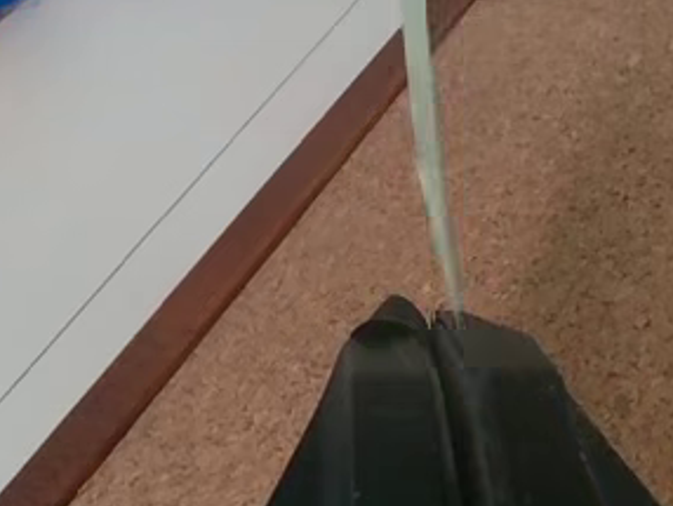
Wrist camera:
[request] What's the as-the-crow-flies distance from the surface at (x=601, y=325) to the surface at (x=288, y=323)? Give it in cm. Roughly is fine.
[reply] 7 centimeters
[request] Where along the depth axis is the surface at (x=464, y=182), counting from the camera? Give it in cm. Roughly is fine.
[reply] 21 centimeters
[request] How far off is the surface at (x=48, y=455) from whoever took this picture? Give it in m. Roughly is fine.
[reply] 0.19 meters
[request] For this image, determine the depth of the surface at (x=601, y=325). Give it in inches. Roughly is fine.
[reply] 6 inches
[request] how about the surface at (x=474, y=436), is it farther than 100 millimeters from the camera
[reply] No
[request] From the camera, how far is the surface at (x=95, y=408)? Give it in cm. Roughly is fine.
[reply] 20 centimeters
